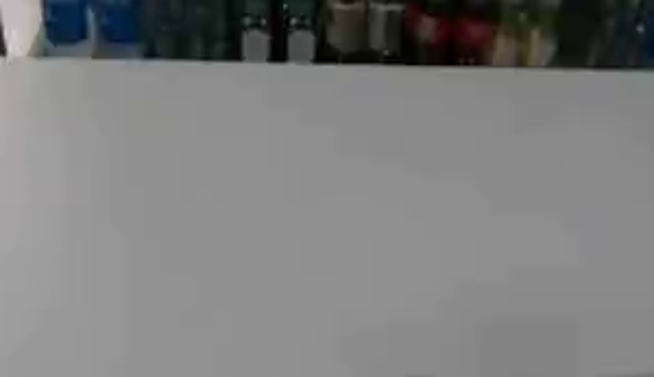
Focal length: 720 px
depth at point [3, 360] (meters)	0.24
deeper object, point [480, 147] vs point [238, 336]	point [480, 147]
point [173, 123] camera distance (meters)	0.37
